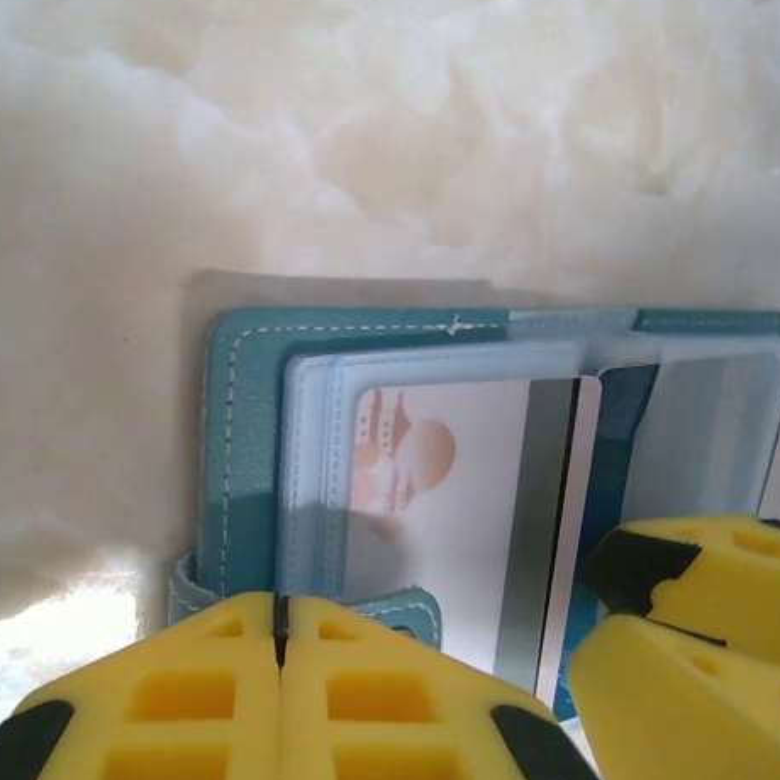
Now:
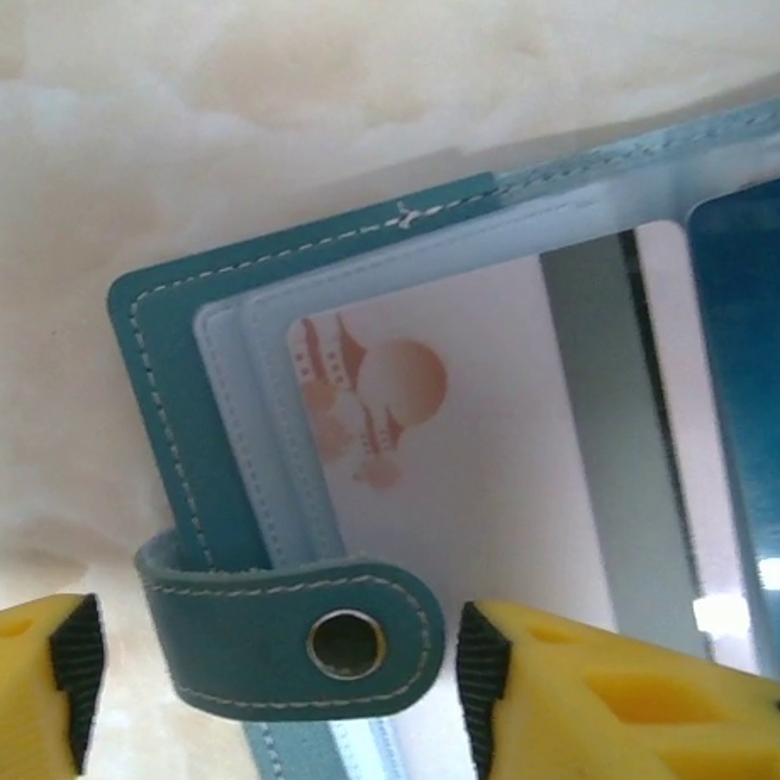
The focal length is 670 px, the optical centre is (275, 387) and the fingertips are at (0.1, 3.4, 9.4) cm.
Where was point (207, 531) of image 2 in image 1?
[230, 563]
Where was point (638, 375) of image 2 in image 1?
[555, 482]
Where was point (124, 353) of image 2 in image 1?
[211, 382]
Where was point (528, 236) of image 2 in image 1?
[527, 365]
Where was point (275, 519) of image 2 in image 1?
[297, 557]
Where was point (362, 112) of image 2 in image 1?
[430, 229]
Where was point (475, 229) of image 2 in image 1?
[499, 350]
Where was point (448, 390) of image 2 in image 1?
[452, 469]
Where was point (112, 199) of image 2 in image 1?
[226, 228]
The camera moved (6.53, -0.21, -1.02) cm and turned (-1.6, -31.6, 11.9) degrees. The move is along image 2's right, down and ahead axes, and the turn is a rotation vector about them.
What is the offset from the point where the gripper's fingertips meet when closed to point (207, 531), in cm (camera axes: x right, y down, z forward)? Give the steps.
Same point in image 1: (230, 563)
Lens distortion: small
With the camera's turn undone = (230, 563) rotated by (1.6, 31.6, -11.9) degrees = (667, 530)
Shift in x = 667 - 207 = 460 px
Pixels from centre = 667 - 275 = 392 px
Depth = (focal length * move right - pixels from centre * move ahead) / shift = (670 * 6.53 - 392 * (-1.02)) / 460 = (4375.1 - (-399.84)) / 460 = 4774.94 / 460 = 10.4 cm
Right of the camera = (x - centre x) * depth / focal length = (207 - 275) * 10.4 / 670 = -1.1 cm
Down from the camera = (y - centre y) * depth / focal length = (531 - 387) * 10.4 / 670 = 2.2 cm
From the fingertips = (right, down, depth) - fingertips = (-1.1, 2.2, 10.4) - (0.1, 3.4, 9.4) = (-1.2, -1.2, 1.0) cm
Between the fingers? maybe
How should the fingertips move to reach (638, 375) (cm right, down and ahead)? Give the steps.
Same point in image 1: (555, 482)
Lens distortion: small
With the camera's turn undone = (555, 482) rotated by (1.6, 31.6, -11.9) degrees = (1226, 364)
Shift in x = 1226 - 638 = 588 px
Pixels from centre = 1226 - 275 = 951 px
Depth = (focal length * move right - pixels from centre * move ahead) / shift = (670 * 6.53 - 951 * (-1.02)) / 588 = (4375.1 - (-970.02)) / 588 = 5345.12 / 588 = 9.1 cm
Right of the camera = (x - centre x) * depth / focal length = (638 - 275) * 9.1 / 670 = 4.9 cm
Down from the camera = (y - centre y) * depth / focal length = (375 - 387) * 9.1 / 670 = -0.2 cm
From the fingertips = (right, down, depth) - fingertips = (4.9, -0.2, 9.1) - (0.1, 3.4, 9.4) = (4.8, -3.6, -0.3) cm
Between the fingers? no
